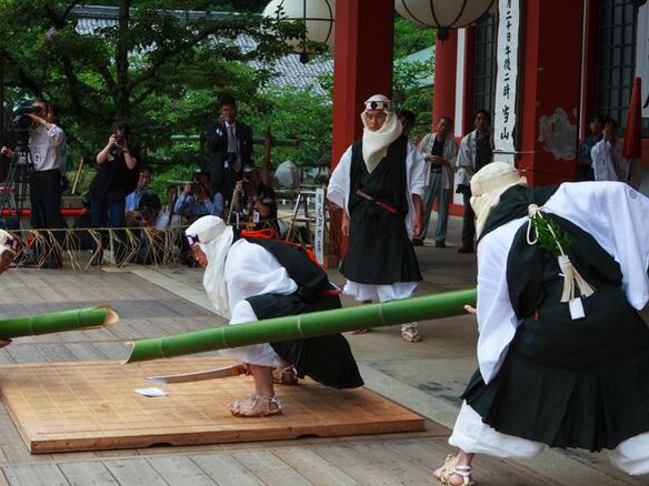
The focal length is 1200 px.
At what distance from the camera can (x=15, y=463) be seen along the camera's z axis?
4891 mm

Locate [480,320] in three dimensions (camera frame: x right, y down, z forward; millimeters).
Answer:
(579, 287, 4475)

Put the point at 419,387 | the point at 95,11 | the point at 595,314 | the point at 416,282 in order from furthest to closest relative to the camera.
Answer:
the point at 95,11 → the point at 416,282 → the point at 419,387 → the point at 595,314

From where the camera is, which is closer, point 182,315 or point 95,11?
point 182,315

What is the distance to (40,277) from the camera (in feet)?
36.3

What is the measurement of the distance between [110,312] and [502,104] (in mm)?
3493

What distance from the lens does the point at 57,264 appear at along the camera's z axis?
1179 centimetres

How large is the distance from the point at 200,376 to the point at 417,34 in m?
19.6

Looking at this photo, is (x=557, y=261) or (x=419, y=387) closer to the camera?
(x=557, y=261)

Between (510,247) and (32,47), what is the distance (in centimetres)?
918

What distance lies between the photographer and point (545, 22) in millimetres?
8192

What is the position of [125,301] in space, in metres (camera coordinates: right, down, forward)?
(-1.61, 0.47, 9.61)

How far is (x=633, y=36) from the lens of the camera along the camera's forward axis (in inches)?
553

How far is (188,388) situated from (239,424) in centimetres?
81

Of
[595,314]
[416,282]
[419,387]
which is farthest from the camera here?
[416,282]

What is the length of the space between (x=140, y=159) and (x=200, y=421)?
26.4 feet

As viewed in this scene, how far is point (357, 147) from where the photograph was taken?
826 cm

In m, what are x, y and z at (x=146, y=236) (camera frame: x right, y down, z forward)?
(-1.79, -0.06, 11.95)

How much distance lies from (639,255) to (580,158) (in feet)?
29.7

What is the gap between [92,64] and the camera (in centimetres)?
1321

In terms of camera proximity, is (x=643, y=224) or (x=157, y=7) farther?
(x=157, y=7)

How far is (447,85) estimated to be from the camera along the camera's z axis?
17905 millimetres

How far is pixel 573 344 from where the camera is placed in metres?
4.36
